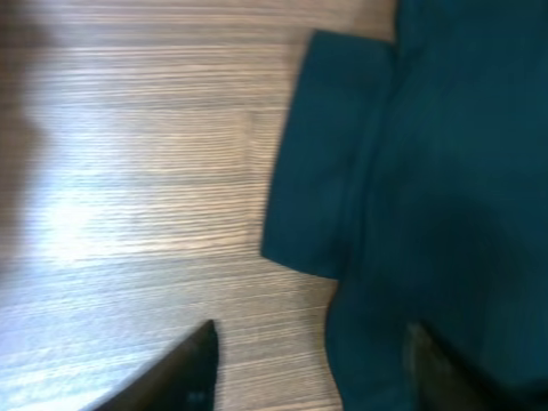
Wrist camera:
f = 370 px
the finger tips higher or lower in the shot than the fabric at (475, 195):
lower
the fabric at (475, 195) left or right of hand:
right
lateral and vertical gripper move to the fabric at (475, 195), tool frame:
12.3 centimeters right, 4.7 centimeters down
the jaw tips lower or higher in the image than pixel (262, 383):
higher
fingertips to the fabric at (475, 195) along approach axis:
19.2 centimeters
